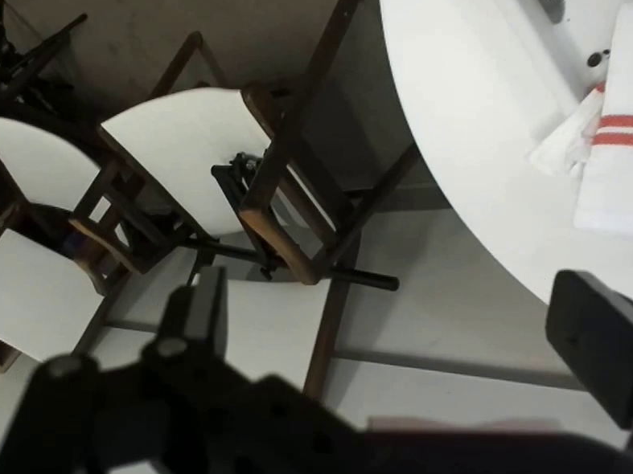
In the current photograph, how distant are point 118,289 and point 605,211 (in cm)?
145.7

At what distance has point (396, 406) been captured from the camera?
1129 millimetres

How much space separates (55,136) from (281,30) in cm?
62.9

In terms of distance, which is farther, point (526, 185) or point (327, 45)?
point (327, 45)

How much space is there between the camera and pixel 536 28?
0.424 metres

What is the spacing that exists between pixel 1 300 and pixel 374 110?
3.853 feet

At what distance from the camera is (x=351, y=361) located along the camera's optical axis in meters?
1.234

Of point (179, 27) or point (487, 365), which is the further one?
point (179, 27)

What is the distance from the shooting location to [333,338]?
1.251 metres

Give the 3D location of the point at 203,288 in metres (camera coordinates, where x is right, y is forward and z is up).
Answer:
(-0.027, 0.140, -0.012)

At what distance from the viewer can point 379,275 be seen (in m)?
1.264

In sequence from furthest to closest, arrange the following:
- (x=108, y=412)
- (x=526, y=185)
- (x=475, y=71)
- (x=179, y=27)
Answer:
(x=179, y=27) → (x=526, y=185) → (x=475, y=71) → (x=108, y=412)

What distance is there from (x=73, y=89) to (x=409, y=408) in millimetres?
1587

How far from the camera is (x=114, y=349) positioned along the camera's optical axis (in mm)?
1634

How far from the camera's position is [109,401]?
0.337 feet

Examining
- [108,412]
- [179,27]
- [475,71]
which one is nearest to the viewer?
[108,412]

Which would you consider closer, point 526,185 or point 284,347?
point 526,185

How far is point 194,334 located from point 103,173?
4.246 feet

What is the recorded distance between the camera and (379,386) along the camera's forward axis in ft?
3.849

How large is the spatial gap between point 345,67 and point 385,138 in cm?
22.1

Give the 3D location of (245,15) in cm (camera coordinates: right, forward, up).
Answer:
(-18.2, 148.7, 56.8)

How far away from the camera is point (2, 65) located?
72.52 inches

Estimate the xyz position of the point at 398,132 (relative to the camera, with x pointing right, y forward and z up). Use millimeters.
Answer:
(206, 1510, 265)
